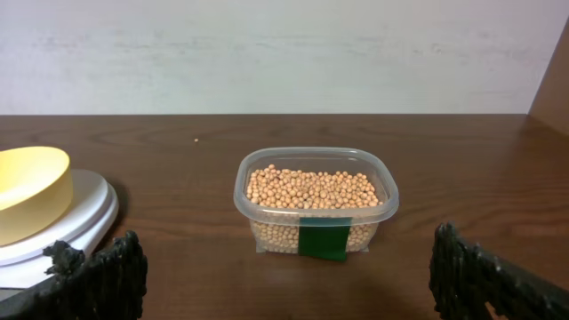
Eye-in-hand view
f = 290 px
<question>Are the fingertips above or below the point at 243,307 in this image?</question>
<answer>above</answer>
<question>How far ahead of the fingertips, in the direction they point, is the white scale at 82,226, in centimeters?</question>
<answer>16.1 centimeters</answer>
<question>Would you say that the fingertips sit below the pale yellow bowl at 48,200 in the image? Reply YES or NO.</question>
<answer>YES</answer>
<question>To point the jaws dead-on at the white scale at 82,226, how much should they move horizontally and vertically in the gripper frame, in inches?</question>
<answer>8.0 inches to the left, then 4.4 inches down</answer>
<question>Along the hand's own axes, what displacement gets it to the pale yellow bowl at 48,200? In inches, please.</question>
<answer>8.5 inches to the left, then 2.9 inches down, then 5.9 inches forward</answer>
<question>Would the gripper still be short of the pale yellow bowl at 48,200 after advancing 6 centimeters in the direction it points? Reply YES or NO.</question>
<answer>YES</answer>
